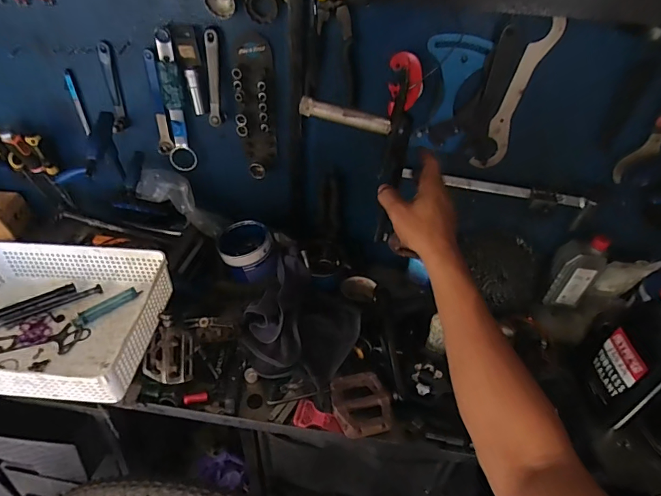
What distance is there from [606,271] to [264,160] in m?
0.736

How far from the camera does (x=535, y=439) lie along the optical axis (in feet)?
1.241

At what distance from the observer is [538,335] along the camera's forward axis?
80.7 cm

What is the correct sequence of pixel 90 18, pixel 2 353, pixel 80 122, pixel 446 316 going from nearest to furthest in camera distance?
pixel 446 316
pixel 2 353
pixel 90 18
pixel 80 122

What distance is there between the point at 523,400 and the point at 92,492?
2.608 ft

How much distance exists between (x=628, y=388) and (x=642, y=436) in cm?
9.3

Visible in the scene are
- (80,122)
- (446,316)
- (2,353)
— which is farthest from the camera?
(80,122)

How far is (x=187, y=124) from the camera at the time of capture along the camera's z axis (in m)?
0.808

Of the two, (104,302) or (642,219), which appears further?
(642,219)

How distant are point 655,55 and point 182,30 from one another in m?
0.765

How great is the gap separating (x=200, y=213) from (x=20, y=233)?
448mm

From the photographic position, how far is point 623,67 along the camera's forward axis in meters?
0.728

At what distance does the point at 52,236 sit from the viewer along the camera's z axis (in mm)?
925

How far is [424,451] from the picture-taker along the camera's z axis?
0.680 m

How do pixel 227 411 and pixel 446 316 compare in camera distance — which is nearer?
pixel 446 316

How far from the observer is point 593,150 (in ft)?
2.696

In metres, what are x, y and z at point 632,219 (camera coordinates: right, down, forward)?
(0.574, -0.054, 0.798)

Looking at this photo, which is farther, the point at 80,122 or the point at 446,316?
the point at 80,122

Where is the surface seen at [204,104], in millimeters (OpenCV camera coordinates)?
(-231, -262, 767)

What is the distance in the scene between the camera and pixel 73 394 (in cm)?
58.2

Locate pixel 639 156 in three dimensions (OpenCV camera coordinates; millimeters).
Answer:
(549, -163, 745)

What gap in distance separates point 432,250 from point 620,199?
0.532m

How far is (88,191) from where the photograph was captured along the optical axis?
940 mm
